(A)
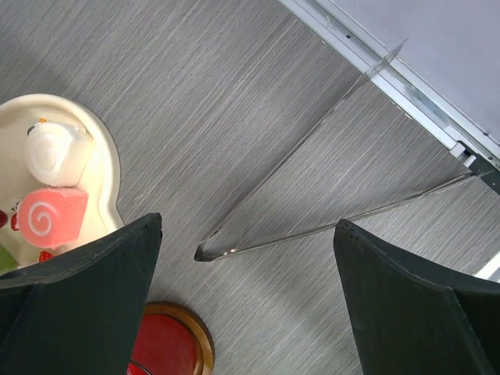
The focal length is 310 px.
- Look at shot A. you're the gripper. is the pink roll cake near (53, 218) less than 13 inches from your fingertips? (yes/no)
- yes
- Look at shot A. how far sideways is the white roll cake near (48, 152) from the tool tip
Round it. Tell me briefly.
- Estimate: 7 inches left.
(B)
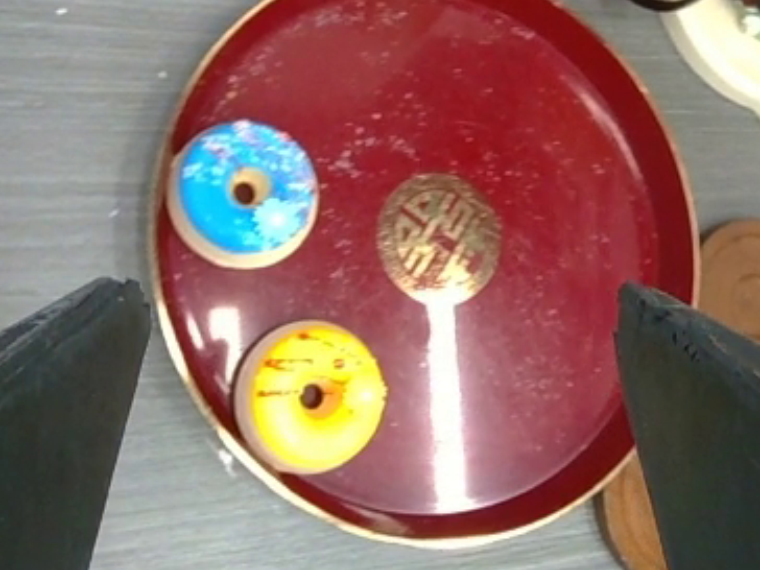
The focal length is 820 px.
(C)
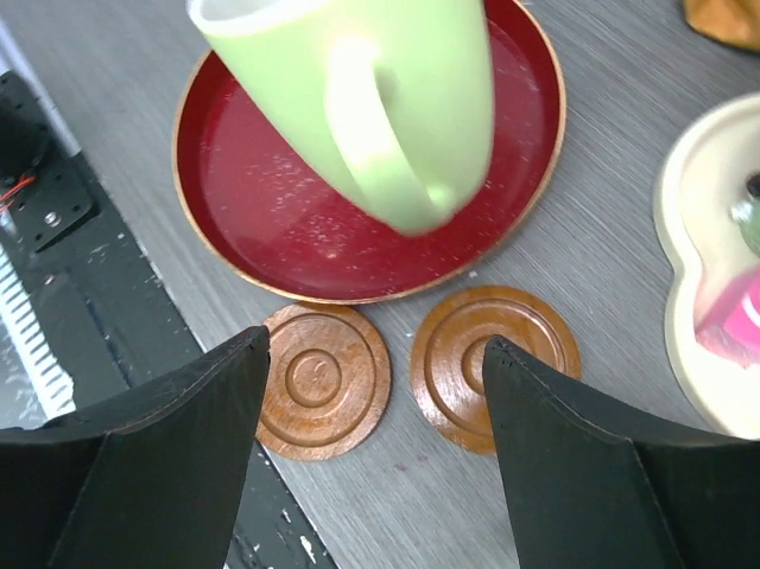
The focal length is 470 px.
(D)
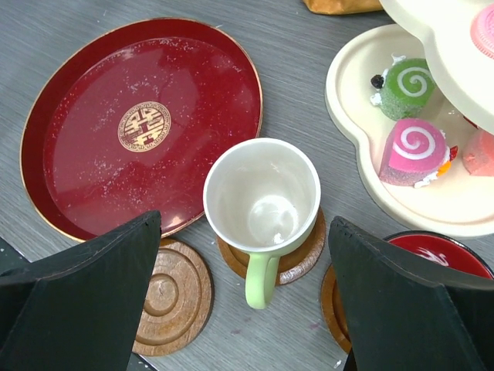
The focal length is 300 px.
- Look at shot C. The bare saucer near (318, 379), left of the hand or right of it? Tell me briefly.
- The bare saucer near (318, 379)? left.
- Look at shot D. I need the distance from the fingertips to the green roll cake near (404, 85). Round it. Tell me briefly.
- My estimate: 10 inches.
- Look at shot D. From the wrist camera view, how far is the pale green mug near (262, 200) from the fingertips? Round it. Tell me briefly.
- Close to 6 inches.
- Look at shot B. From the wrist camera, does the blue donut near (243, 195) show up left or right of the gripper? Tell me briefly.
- From what I can see, left.
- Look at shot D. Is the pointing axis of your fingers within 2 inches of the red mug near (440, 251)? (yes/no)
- no
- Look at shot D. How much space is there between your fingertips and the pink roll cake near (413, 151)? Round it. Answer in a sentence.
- It measures 8 inches.
